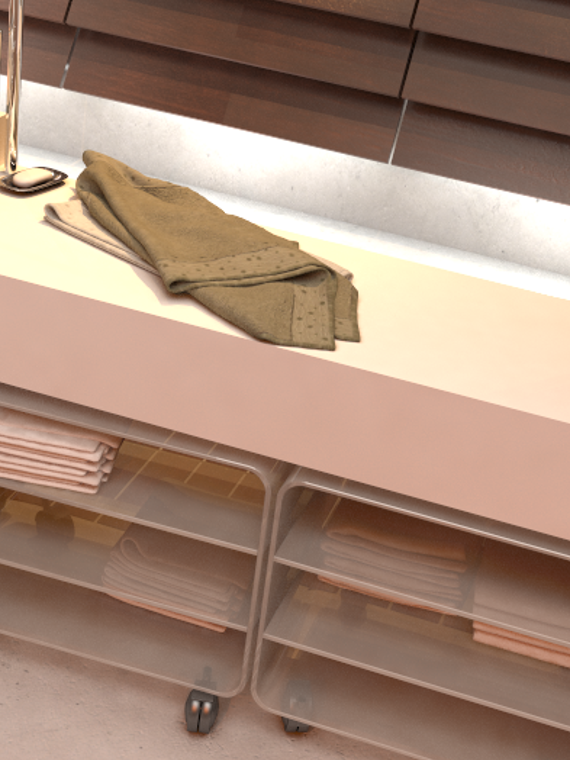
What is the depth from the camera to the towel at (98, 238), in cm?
173.5
